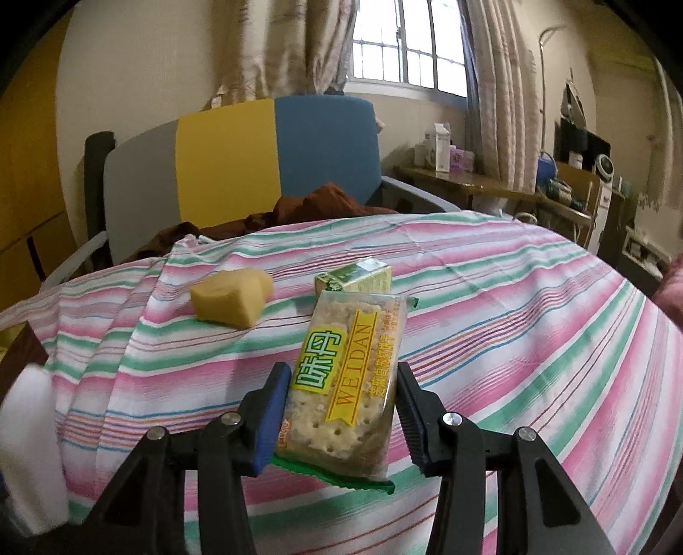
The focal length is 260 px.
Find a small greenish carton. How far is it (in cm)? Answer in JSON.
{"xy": [368, 274], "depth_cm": 23.6}
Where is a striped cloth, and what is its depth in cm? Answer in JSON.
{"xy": [523, 330], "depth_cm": 20.1}
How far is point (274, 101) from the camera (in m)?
0.73
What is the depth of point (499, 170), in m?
1.06
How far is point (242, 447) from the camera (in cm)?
6.9
